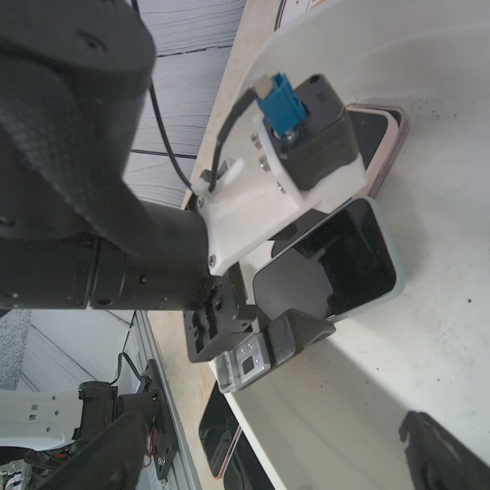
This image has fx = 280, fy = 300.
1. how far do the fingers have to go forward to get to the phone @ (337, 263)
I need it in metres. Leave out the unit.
0.130
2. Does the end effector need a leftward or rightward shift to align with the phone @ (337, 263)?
right
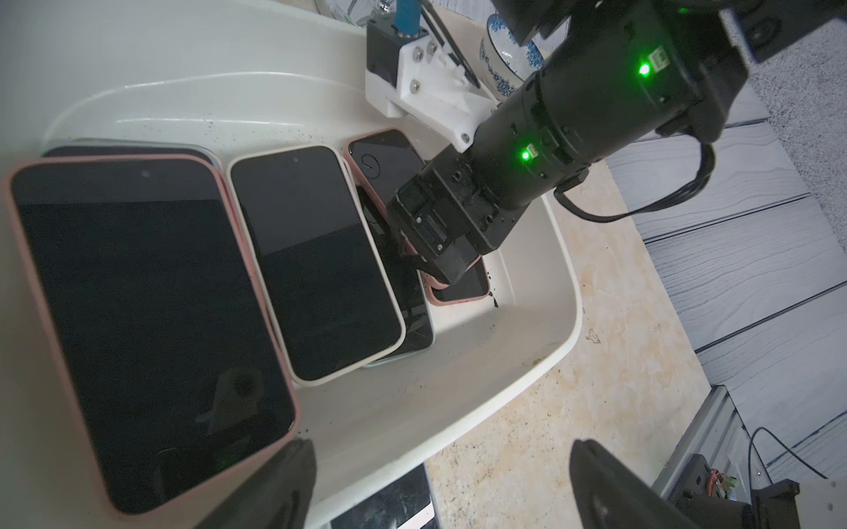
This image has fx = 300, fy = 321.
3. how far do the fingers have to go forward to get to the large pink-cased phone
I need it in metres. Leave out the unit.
0.042
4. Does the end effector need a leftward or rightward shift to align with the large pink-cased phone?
left
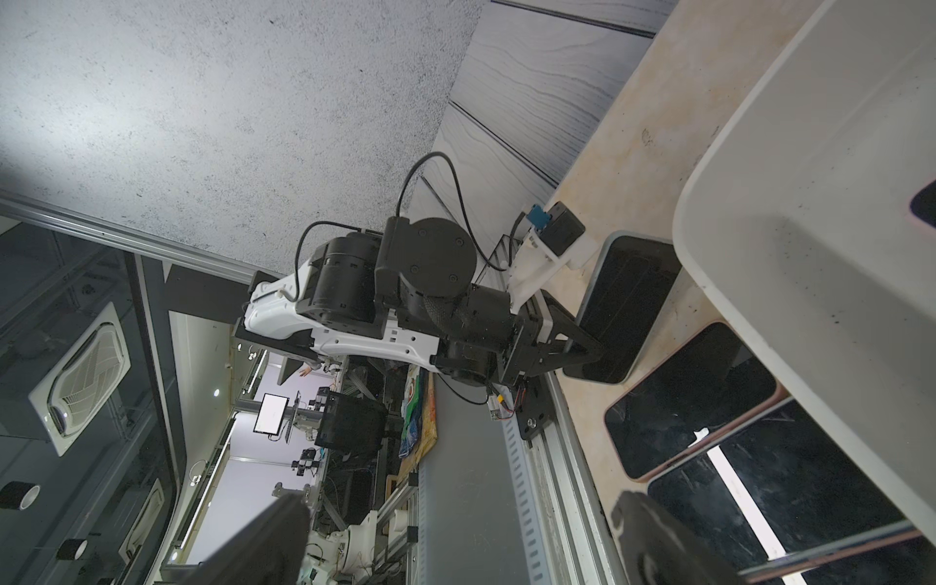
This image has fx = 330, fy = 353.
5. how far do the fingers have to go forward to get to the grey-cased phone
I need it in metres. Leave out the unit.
0.213
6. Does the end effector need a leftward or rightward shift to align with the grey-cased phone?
right
